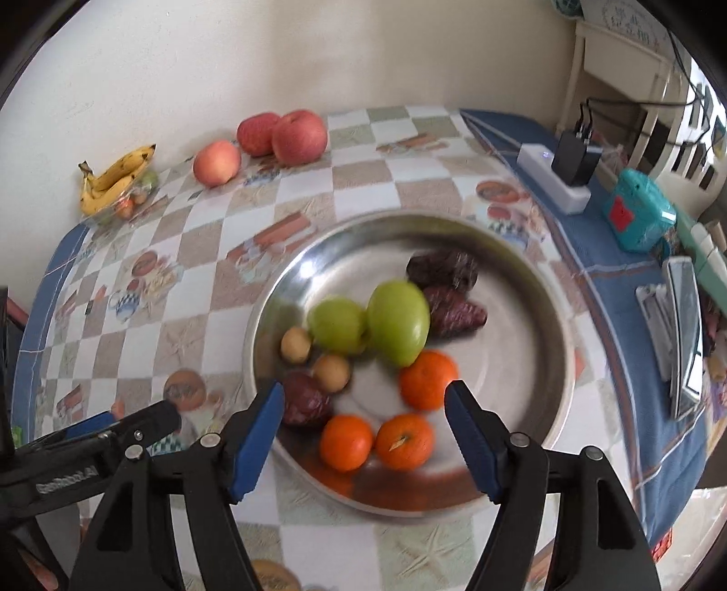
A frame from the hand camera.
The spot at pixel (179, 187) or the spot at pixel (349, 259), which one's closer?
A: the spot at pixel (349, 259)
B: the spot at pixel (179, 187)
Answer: A
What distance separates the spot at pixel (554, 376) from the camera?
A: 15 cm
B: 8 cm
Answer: A
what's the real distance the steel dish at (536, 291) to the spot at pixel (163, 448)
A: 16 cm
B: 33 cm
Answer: B
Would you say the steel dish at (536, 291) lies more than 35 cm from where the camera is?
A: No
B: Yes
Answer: A
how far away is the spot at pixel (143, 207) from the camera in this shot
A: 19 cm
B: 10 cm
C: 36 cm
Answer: C
